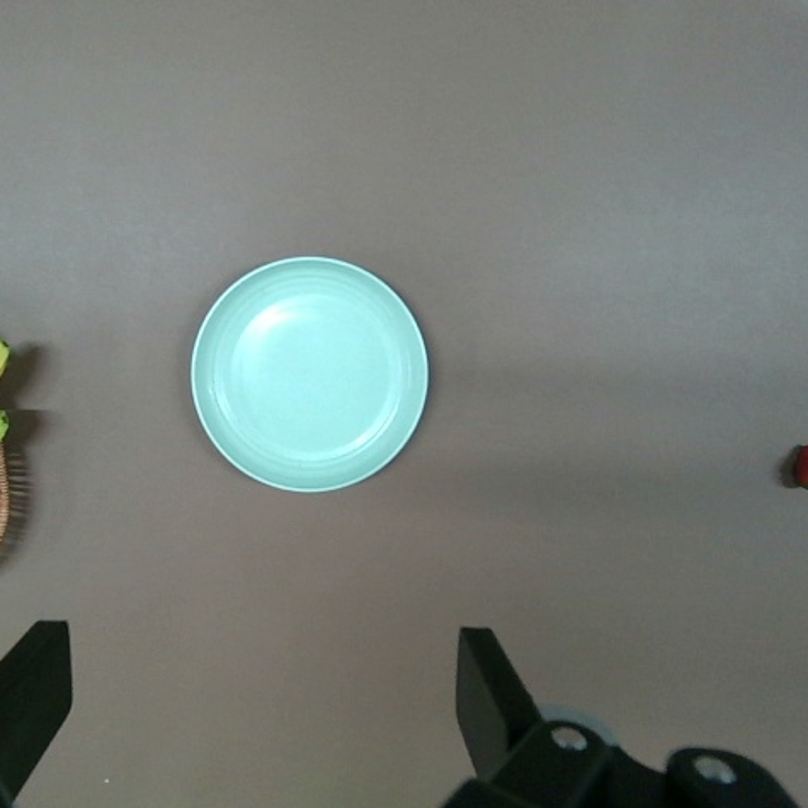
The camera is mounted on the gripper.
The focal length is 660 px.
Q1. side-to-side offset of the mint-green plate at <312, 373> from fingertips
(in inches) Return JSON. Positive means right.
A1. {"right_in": 0.6}

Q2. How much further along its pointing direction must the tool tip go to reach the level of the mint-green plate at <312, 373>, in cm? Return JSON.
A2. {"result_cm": 41.6}

